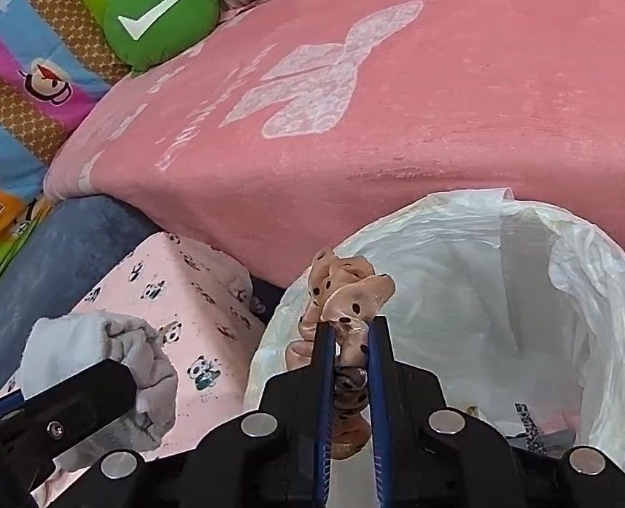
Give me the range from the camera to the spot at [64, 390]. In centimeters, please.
11.5 centimeters
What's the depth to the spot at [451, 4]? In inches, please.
17.9 inches
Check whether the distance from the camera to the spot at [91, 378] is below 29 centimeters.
yes
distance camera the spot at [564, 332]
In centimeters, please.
30.4 centimeters
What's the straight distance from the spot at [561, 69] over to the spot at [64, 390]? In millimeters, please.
369 millimeters
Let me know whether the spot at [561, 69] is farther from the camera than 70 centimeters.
no
